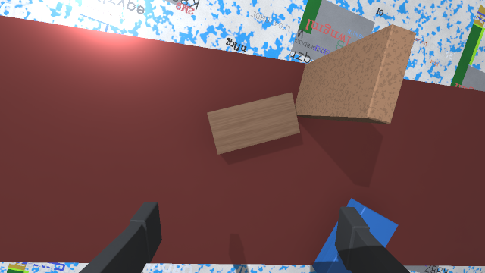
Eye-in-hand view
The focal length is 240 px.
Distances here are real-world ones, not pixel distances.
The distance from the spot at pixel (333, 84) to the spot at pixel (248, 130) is 3 inches.
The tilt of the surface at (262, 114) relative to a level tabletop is 0 deg.
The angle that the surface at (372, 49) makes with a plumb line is 0 deg.
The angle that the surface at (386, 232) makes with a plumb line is 90 deg.
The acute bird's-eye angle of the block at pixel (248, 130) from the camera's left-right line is 14 deg.
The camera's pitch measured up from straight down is 11 deg.
